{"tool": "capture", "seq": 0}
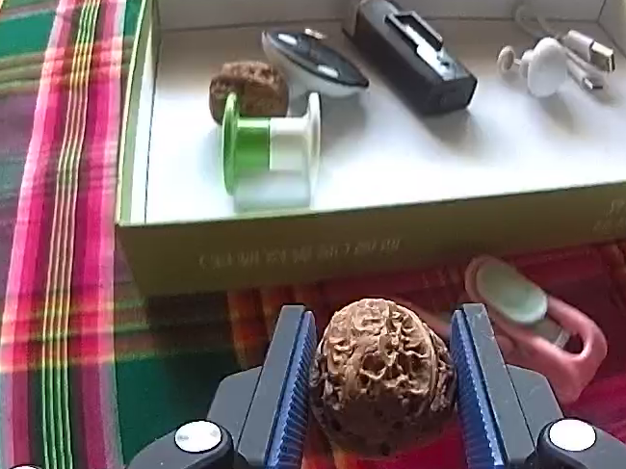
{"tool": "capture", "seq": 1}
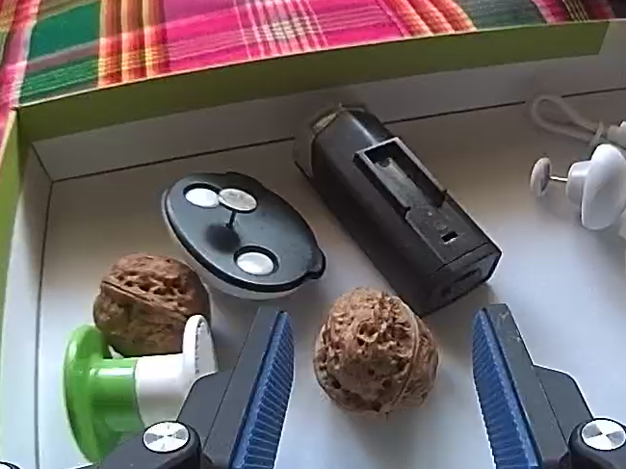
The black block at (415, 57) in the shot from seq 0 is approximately 3.0cm in width.
